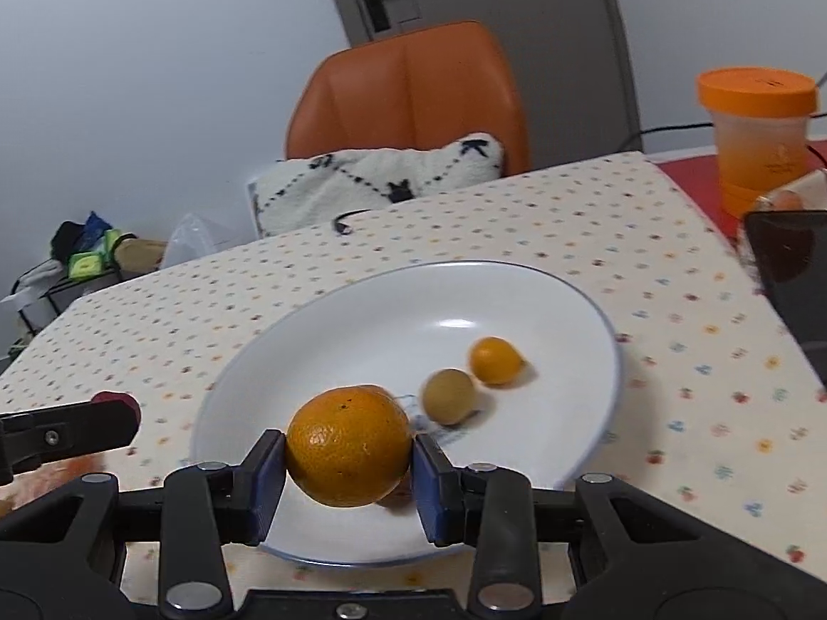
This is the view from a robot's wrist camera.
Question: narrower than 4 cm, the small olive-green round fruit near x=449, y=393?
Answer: yes

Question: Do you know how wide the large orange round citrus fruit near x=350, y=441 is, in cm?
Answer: 3.2 cm

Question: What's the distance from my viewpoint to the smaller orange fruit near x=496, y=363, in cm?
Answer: 25.5 cm

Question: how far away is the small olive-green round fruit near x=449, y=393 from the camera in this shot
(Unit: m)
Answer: 0.242 m

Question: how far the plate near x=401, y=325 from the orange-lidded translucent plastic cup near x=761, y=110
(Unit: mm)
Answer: 294 mm

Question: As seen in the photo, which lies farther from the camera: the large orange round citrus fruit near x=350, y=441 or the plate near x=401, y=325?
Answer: the plate

